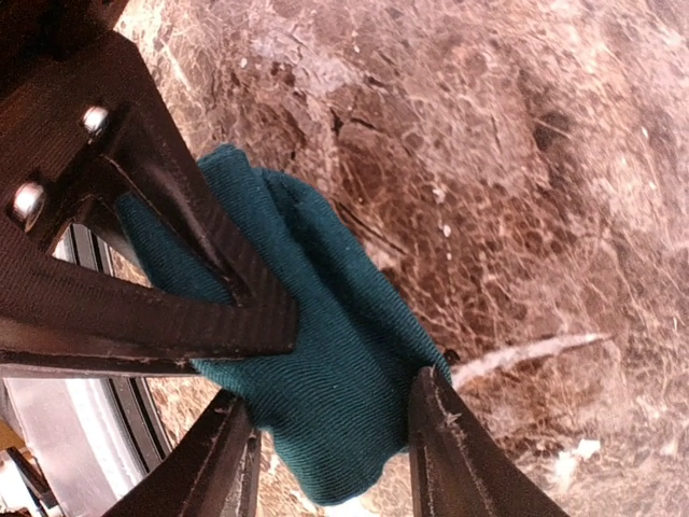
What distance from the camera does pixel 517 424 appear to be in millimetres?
80

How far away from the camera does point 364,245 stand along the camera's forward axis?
0.309ft

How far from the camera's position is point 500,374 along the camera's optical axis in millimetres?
81

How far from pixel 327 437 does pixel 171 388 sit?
0.103m

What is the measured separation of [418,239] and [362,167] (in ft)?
0.076

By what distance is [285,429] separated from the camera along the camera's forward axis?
0.241 feet

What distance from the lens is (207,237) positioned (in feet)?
0.229

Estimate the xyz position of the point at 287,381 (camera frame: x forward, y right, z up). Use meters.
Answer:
(0.075, -0.010, -0.026)

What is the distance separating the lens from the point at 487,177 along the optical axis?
0.254 ft

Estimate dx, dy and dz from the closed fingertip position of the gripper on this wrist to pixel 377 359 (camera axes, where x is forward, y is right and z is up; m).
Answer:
(0.004, 0.009, 0.006)

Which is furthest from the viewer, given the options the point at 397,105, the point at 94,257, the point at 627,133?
the point at 94,257

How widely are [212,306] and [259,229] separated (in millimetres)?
25

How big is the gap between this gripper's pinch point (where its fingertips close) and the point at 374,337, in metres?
0.015

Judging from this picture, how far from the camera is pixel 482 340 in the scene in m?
0.083

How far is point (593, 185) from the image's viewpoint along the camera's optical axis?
0.066m

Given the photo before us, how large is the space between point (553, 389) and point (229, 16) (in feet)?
0.489

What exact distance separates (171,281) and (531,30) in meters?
0.098

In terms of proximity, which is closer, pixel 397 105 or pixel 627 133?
pixel 627 133

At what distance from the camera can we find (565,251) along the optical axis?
71 mm

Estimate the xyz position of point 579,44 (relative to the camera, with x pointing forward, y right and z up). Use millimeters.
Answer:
(61, 56, 49)

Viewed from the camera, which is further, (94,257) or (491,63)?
(94,257)

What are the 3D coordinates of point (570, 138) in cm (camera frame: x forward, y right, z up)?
(6.7, 5.2, 2.7)

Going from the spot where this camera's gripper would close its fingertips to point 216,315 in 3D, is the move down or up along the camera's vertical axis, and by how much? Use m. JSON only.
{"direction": "up", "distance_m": 0.020}

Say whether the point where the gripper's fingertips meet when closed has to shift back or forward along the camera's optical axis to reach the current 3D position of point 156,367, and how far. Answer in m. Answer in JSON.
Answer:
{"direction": "back", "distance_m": 0.024}

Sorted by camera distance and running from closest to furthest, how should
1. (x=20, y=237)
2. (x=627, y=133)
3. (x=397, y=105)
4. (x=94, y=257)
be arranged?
(x=20, y=237) → (x=627, y=133) → (x=397, y=105) → (x=94, y=257)

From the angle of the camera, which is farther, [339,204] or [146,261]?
[339,204]
